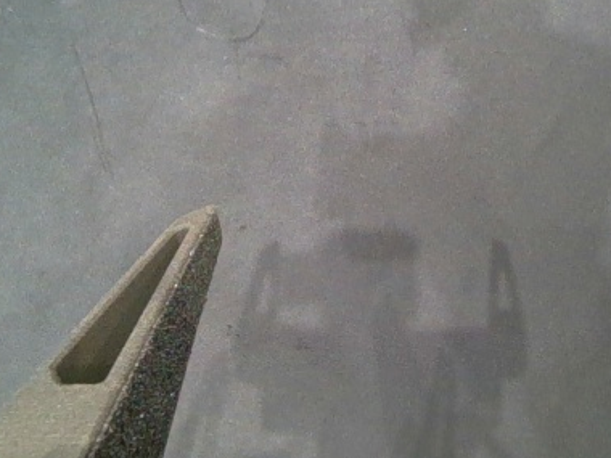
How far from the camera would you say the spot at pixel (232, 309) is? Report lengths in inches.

9.4 in

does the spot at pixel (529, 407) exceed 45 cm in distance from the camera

no

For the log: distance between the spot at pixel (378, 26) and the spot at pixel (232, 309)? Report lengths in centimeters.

14.2 cm

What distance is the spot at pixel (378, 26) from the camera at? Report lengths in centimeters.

23.3 cm

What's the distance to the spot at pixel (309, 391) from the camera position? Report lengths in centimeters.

23.4 cm

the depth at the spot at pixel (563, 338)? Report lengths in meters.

0.223 m

